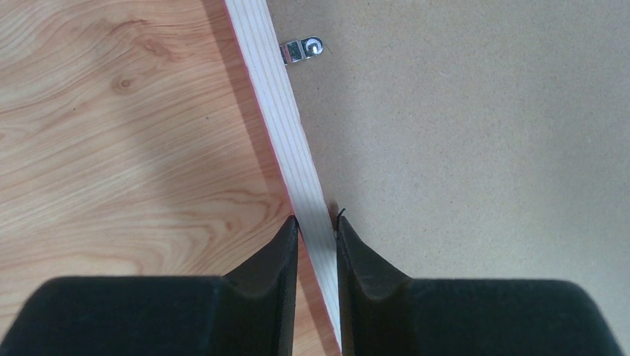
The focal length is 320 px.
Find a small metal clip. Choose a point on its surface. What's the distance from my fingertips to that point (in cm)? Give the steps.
Where the fingertips would meet: pixel (319, 221), depth ≈ 14.9 cm
Small metal clip: pixel (304, 48), depth ≈ 12.8 cm
Ahead = object depth - fingertip depth = 12.8 - 14.9 = -2.1 cm
Right of the fingertips ≈ -0.6 cm
Down from the fingertips ≈ -7.2 cm
Straight-line distance = √(ahead² + right² + down²) = √((-2.1)² + (-0.6)² + (-7.2)²) = 7.5 cm
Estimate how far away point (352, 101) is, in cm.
14.1
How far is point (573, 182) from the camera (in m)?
0.182
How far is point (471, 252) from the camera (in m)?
0.177
